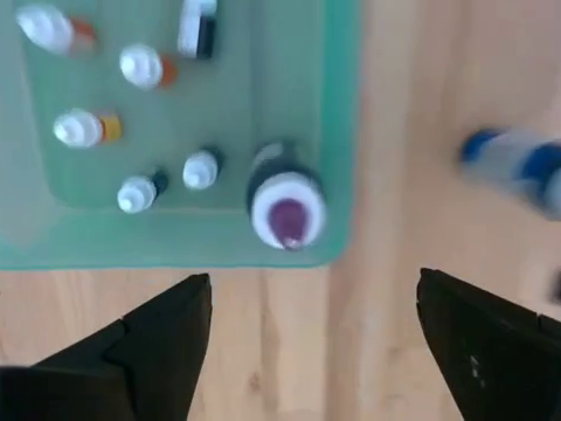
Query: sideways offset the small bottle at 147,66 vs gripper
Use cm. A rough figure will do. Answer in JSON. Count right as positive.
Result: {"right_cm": -7}
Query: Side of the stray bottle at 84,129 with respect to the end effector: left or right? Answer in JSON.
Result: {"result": "left"}
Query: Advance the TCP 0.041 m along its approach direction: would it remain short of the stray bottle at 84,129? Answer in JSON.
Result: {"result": true}
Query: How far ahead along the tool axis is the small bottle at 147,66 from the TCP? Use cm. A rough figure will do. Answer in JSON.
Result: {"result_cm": 10}
